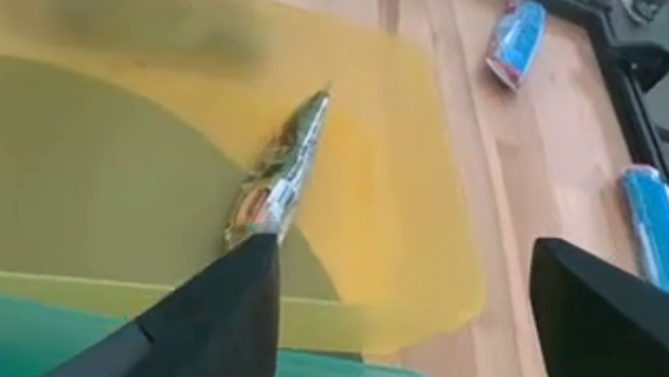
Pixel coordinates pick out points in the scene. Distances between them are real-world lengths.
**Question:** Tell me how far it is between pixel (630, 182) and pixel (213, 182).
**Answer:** 0.335 metres.

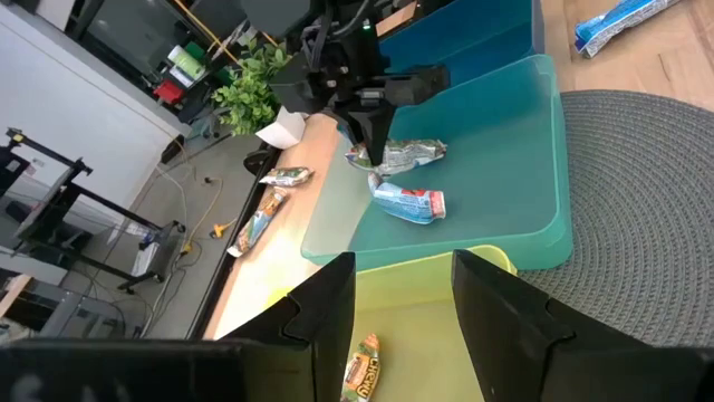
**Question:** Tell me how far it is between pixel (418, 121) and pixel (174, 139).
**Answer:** 4.957 metres.

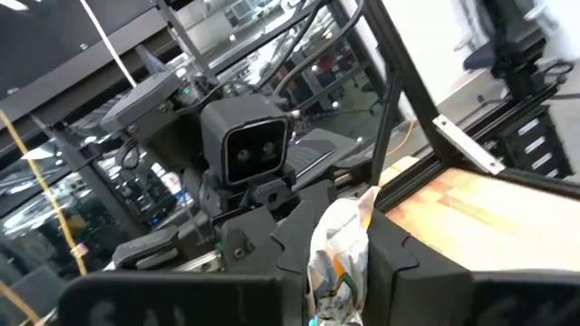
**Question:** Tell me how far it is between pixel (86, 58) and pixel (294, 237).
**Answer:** 2.933 metres.

